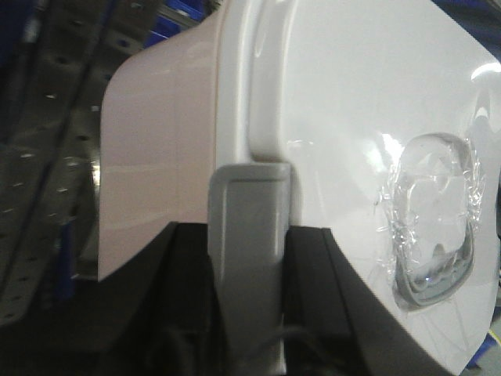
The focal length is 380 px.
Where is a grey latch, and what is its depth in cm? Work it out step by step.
Position in the image: (249, 195)
Edges: (245, 354), (250, 164)
Size in the image = sqrt((250 - 245)^2 + (354 - 164)^2) = 190 px
Actual size: about 4.8 cm
Depth = focal length * actual size / size in the image = 380 * 4.8 / 190 = 9.6 cm
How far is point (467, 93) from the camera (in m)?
0.236
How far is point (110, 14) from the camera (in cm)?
36.5
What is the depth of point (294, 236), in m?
0.103
